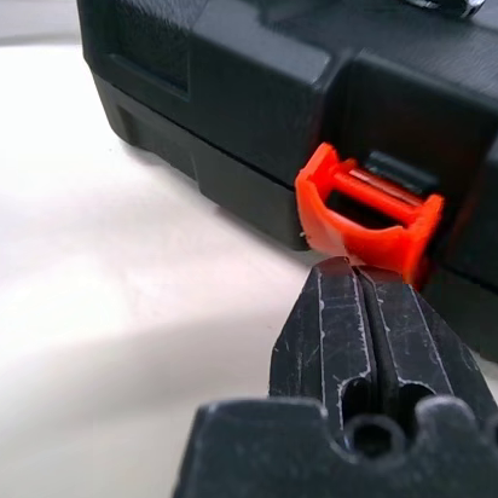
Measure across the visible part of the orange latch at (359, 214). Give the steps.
Real span: about 3.0 cm
Endpoints: (295, 184), (426, 245)
Span in the image = sqrt((426 - 295)^2 + (245 - 184)^2) = 145 px
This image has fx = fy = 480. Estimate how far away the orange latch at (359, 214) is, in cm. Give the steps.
Distance from the camera = focal length * real span / span in the image = 480 * 3.0 / 145 = 9.9 cm
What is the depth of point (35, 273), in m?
0.127
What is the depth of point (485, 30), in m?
0.111
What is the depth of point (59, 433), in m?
0.101
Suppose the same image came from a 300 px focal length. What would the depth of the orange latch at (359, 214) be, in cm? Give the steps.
Distance from the camera = focal length * real span / span in the image = 300 * 3.0 / 145 = 6.2 cm
